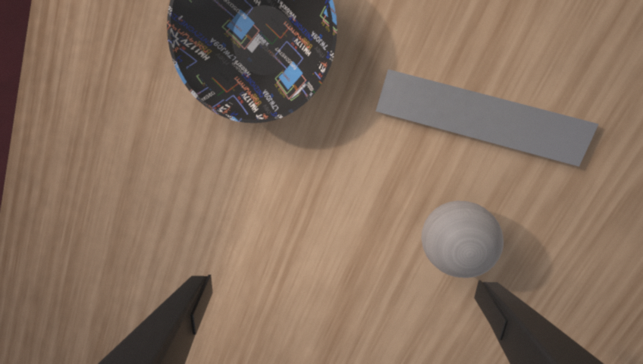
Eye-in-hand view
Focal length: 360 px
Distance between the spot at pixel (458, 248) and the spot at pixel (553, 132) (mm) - 102 mm
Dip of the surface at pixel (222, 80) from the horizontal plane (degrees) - 42°
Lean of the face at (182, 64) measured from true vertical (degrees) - 37°
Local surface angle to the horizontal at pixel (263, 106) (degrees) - 45°
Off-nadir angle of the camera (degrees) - 16°
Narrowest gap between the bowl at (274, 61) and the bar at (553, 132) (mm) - 44 mm
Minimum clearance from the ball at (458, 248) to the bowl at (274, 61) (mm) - 111 mm
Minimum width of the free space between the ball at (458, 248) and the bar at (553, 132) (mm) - 43 mm
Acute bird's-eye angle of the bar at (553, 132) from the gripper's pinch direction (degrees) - 13°
